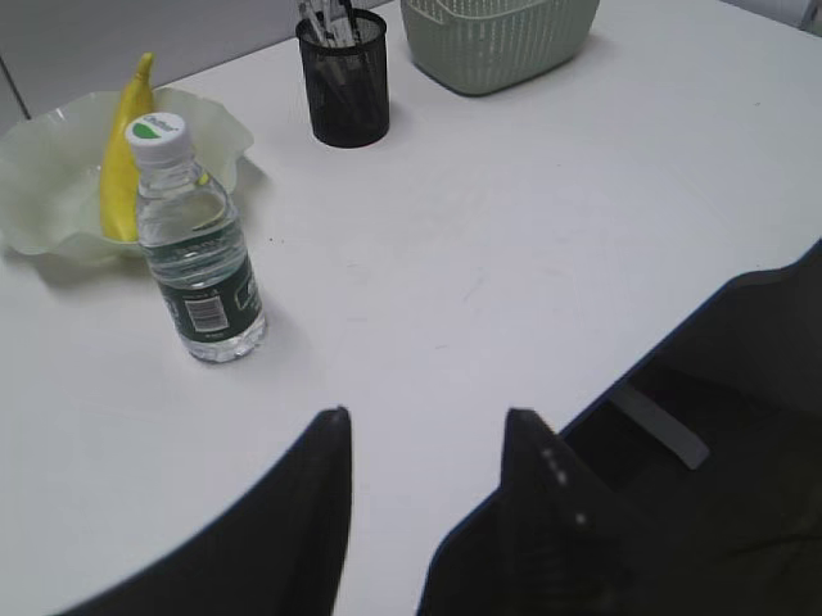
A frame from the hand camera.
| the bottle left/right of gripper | Left |
